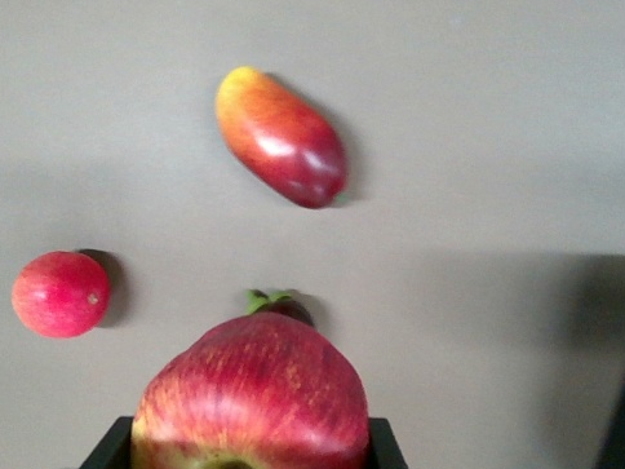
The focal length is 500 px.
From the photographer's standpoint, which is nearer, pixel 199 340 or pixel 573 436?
pixel 199 340

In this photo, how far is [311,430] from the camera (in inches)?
4.83

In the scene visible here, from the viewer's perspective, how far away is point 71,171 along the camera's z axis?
1.467 ft

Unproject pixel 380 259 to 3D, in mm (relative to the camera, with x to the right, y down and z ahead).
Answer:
(54, 20, 409)

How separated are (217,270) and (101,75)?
0.195 metres

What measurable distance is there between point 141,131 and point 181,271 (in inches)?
5.00

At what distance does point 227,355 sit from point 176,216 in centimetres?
32.1

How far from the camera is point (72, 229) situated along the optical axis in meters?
0.456

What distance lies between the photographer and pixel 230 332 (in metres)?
0.143

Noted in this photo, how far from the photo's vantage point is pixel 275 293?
1.346 feet

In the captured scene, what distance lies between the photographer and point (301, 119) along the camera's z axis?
0.356 m

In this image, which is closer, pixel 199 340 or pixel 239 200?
pixel 199 340

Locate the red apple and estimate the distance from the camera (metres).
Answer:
[249,436], 0.120 metres

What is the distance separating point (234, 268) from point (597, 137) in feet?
0.961

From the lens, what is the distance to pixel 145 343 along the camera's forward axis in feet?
1.509

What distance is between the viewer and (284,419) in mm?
122

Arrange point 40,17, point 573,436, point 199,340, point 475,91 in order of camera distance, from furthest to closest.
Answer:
point 40,17, point 573,436, point 475,91, point 199,340

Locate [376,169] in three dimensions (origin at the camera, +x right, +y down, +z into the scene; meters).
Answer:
(0.049, -0.050, 0.399)
